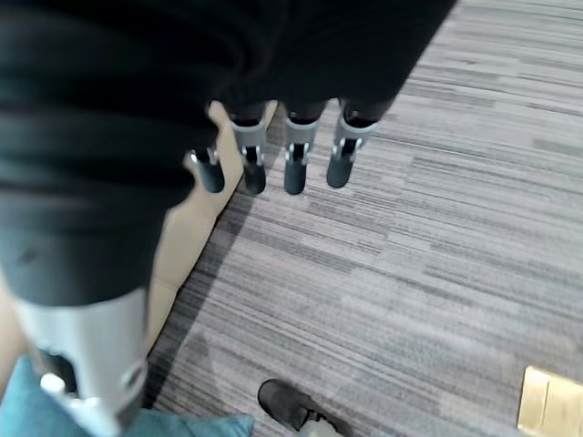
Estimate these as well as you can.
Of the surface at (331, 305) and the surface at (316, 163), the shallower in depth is the surface at (331, 305).
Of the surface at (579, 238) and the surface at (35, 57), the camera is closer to the surface at (35, 57).
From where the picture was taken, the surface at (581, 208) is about 595 millimeters away.
